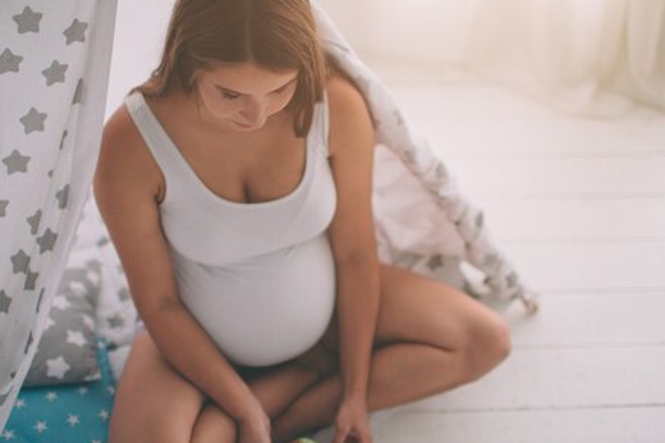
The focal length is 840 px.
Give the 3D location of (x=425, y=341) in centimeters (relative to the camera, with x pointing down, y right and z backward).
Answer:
(19, 15, -132)

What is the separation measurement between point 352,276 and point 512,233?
57 centimetres

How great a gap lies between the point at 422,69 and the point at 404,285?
99cm

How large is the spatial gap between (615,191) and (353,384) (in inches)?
34.1

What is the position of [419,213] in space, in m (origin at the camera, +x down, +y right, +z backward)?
(-0.01, 0.15, -1.46)

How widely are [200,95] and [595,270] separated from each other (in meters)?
0.94

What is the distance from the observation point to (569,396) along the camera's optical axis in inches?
54.9

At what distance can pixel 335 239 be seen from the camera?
1271mm

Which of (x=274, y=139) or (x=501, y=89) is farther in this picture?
(x=501, y=89)

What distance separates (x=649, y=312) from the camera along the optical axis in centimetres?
155

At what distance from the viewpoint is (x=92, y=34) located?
3.12 feet

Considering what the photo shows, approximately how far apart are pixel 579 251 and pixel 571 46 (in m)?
0.61

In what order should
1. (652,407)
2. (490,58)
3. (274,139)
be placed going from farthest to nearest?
(490,58) > (652,407) > (274,139)

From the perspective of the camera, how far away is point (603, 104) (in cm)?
207

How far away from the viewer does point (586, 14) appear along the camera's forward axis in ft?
6.55

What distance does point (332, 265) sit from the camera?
129 cm

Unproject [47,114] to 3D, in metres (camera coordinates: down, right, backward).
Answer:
(-0.12, -0.32, -0.96)

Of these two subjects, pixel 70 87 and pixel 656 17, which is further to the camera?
pixel 656 17

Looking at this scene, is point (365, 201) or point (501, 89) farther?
point (501, 89)

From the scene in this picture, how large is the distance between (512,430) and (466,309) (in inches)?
8.1

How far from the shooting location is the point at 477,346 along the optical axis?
1.31m

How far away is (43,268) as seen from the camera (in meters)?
1.05

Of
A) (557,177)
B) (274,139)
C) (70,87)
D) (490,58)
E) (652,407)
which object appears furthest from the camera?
(490,58)
